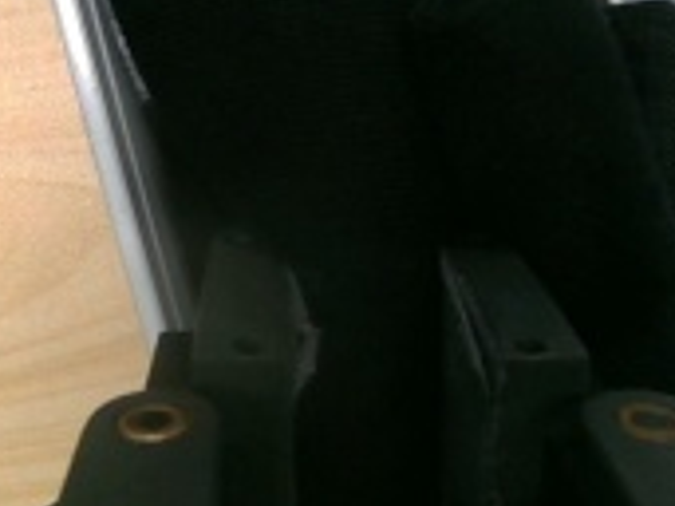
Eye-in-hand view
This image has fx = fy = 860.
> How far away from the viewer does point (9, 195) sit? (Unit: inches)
Its depth is about 6.7 in.
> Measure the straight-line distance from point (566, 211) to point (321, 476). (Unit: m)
The distance is about 0.039 m.
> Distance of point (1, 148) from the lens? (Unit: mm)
Point (1, 148) sits about 169 mm away.
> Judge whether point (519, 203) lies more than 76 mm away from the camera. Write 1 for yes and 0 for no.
1
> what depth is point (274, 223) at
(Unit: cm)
Depth: 9.4 cm.
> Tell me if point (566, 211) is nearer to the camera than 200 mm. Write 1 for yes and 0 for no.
1
